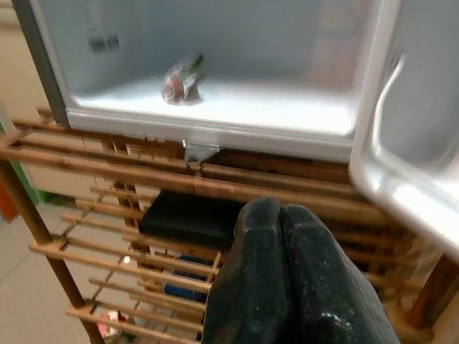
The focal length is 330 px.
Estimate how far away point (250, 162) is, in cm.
34.6
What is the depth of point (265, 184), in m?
0.341
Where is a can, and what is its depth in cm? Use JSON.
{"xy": [181, 78], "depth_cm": 42.3}
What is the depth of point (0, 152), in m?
0.393
